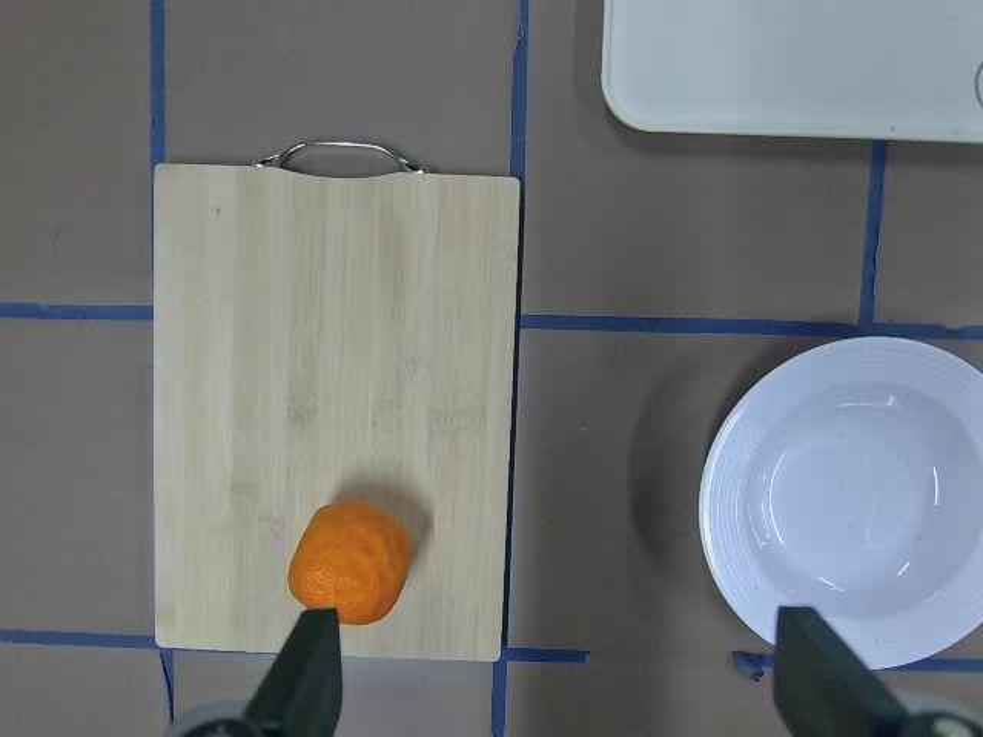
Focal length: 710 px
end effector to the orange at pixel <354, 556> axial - 26.4 centimeters
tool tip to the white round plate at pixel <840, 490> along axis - 32.6 centimeters
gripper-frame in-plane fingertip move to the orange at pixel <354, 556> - 9.9 centimeters left, then 8.4 centimeters down
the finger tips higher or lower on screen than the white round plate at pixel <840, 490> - Lower
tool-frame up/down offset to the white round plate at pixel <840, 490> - 6.0 centimeters down
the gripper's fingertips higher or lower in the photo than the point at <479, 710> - Higher
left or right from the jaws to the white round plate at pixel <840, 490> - Right
